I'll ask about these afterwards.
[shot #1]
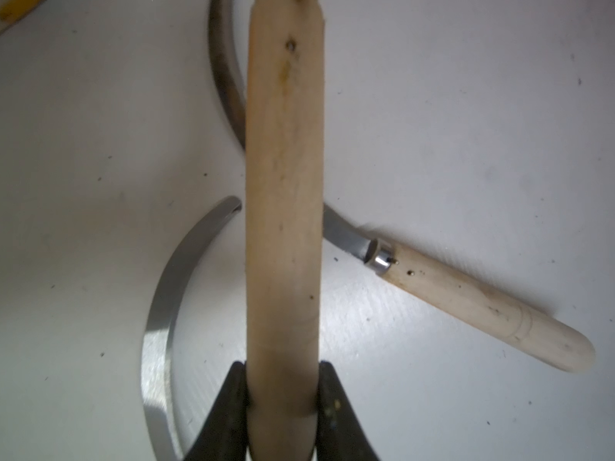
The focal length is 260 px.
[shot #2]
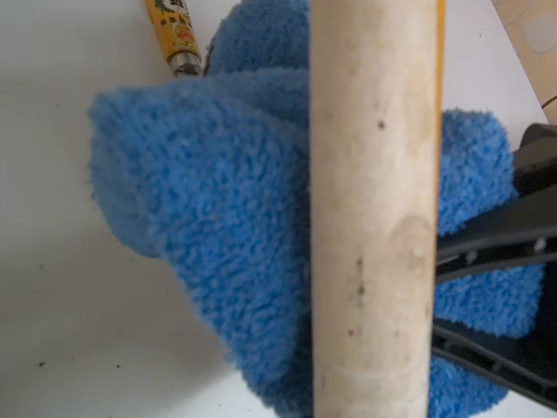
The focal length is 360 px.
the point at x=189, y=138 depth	73 mm
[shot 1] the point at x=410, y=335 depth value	167 mm
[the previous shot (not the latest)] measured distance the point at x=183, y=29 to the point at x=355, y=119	103 mm
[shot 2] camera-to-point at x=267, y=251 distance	75 mm
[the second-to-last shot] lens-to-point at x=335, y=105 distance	147 mm
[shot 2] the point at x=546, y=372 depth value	80 mm
